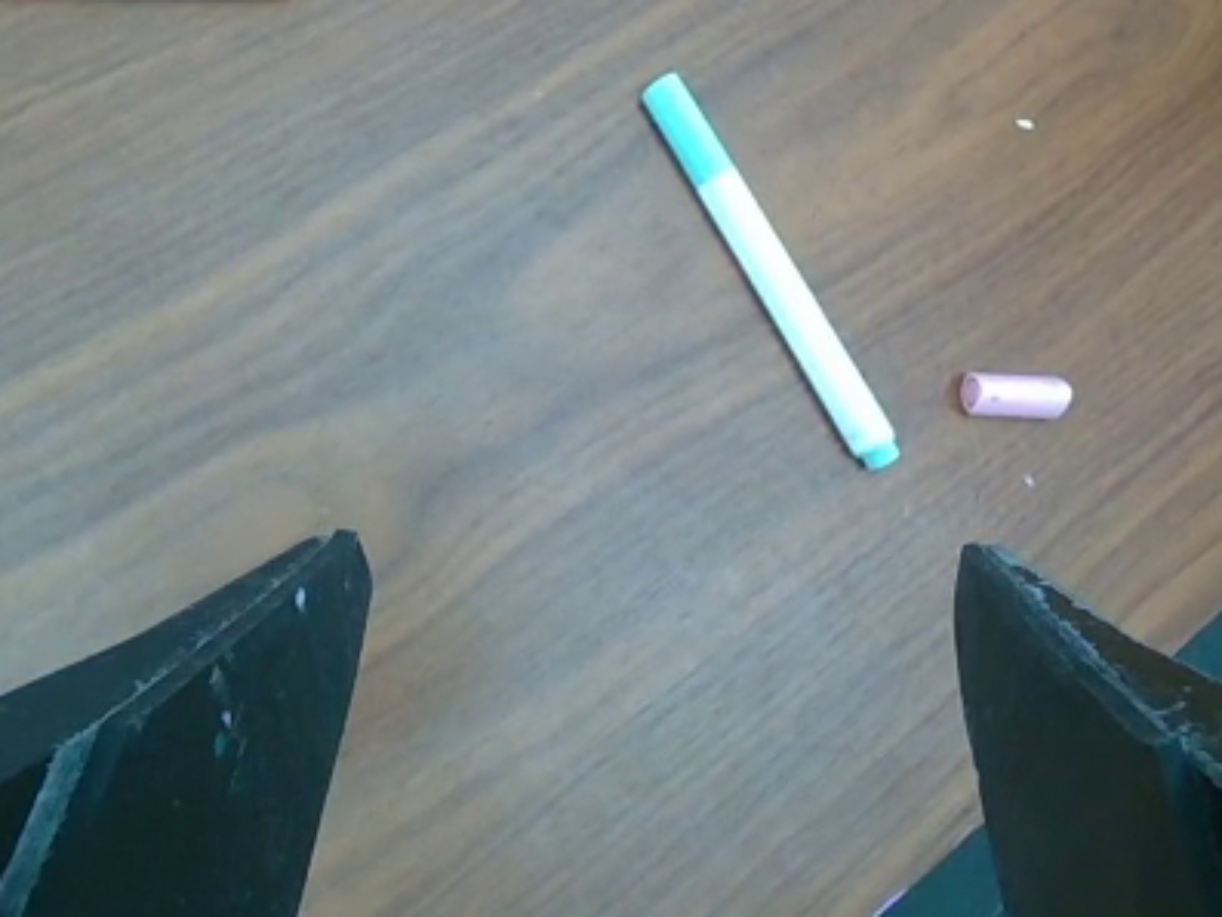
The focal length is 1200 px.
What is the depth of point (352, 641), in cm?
14.3
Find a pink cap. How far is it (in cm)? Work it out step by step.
Pixel: (992, 395)
Edge pixels: (961, 395), (1072, 395)
Size in the image = 1072 - 961 = 111 px
Physical size: about 3.4 cm
Depth = focal length * physical size / size in the image = 1200 * 3.4 / 111 = 36.8 cm
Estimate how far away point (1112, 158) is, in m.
0.385
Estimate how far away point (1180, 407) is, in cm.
37.8
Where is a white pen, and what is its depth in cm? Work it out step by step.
Pixel: (718, 186)
Edge pixels: (656, 80), (886, 463)
Size in the image = sqrt((886 - 656)^2 + (463 - 80)^2) = 447 px
Physical size: about 12.3 cm
Depth = focal length * physical size / size in the image = 1200 * 12.3 / 447 = 33.0 cm
